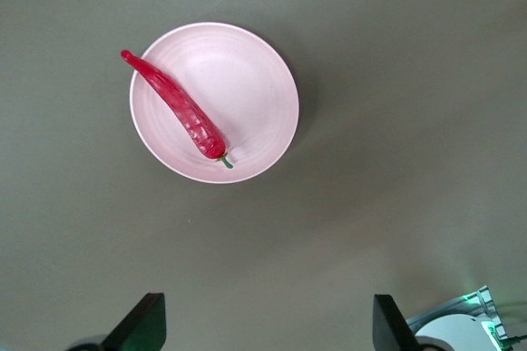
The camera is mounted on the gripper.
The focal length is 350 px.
**Question:** Please state whether the pink plate at (232, 73) is down or up from the red chili in the image frame. Return JSON.
**Answer:** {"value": "up"}

**Question:** Say right or left: where is the pink plate at (232, 73) relative to the gripper jaws in the photo? Return JSON.
**Answer:** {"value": "left"}

**Question:** Would a rightward motion of the gripper carry it away from the red chili? Return JSON.
**Answer:** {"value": true}

